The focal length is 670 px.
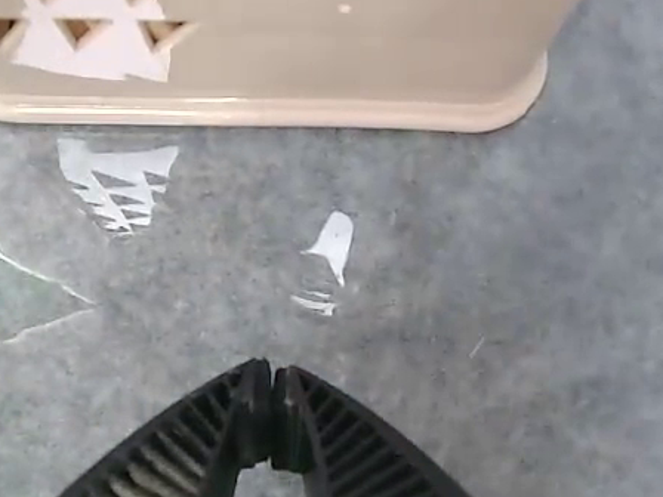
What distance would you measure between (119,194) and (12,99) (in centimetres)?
3.4

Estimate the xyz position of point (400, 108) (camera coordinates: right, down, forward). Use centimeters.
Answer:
(1.7, -3.4, 16.4)

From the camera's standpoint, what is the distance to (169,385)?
0.153m

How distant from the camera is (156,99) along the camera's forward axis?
0.163 meters

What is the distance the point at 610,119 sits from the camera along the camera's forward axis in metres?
0.171

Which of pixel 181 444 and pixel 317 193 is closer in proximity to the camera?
pixel 181 444

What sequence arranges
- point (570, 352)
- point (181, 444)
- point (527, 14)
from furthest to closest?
point (570, 352) → point (527, 14) → point (181, 444)

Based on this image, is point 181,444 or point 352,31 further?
point 352,31

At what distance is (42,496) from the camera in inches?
5.76

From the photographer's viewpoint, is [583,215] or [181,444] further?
[583,215]

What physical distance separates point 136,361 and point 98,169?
0.163 feet

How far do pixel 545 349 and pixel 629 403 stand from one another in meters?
0.022

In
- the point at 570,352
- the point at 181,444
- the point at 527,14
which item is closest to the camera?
the point at 181,444

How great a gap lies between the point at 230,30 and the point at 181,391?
8.0cm

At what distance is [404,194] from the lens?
0.166 meters

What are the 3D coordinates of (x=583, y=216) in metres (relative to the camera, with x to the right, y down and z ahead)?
(0.061, -0.008, 0.164)

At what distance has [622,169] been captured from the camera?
6.59 inches

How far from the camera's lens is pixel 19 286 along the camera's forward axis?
0.524ft

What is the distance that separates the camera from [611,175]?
0.548ft

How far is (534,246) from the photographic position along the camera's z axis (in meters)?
0.162

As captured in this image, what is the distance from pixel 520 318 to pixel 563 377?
0.64 inches

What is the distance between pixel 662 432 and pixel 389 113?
9.7 centimetres

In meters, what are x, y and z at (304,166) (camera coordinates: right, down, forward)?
(-0.007, -0.021, 0.168)
